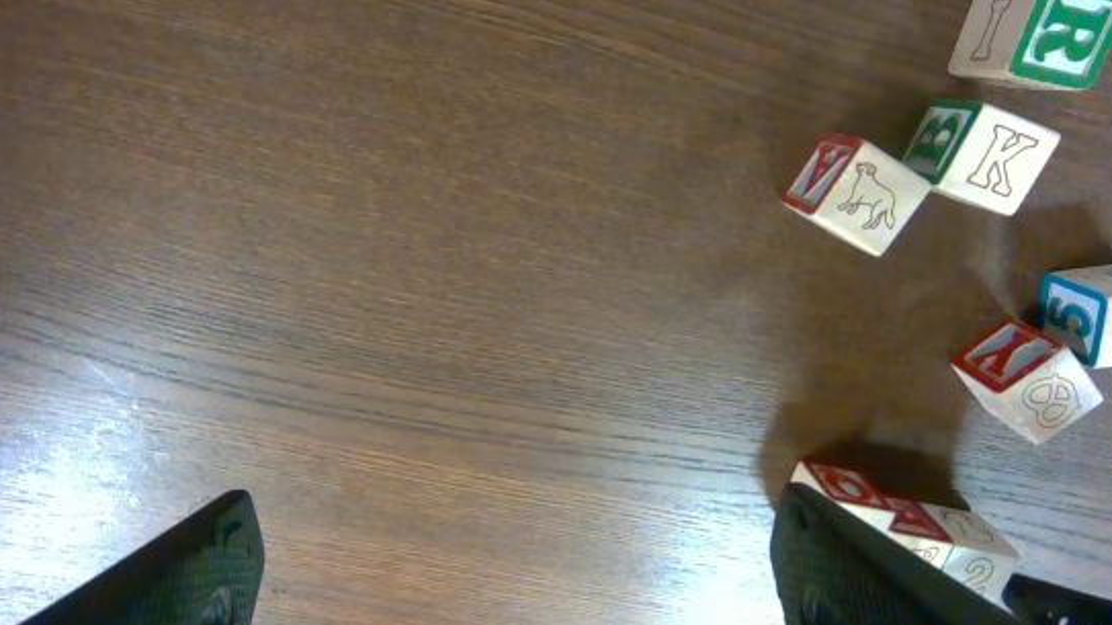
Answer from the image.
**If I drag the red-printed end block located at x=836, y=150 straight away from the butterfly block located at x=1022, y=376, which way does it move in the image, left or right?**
left

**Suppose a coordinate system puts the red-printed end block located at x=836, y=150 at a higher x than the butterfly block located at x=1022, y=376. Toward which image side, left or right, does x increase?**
left

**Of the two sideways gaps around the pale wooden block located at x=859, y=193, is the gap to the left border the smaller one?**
no

